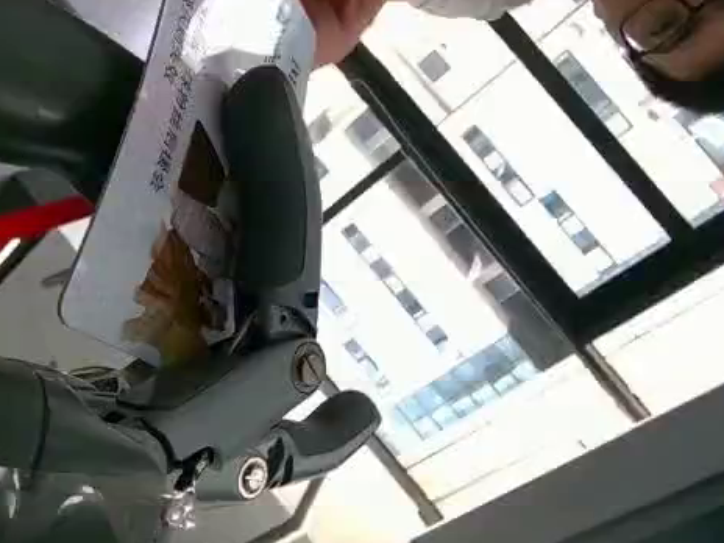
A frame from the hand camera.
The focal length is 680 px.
(1) Is the distance from the camera to the point at (456, 478) greater than the distance to the point at (278, 540)?
Solution: yes
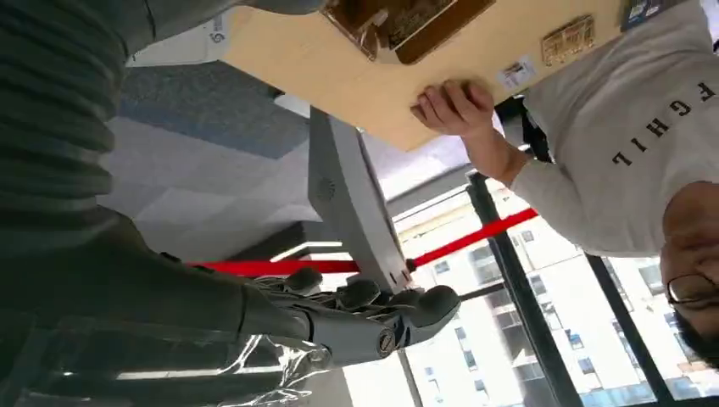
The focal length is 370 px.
(2) Is the distance from the camera to the point at (298, 206) greater than the distance to the point at (183, 198)?
Solution: yes
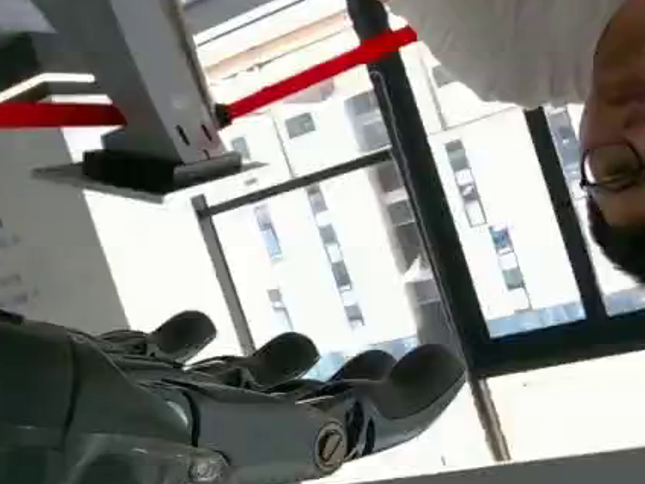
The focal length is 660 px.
(3) Is the distance from the camera to the point at (569, 270) greater than the distance to the point at (200, 218)?
Solution: no
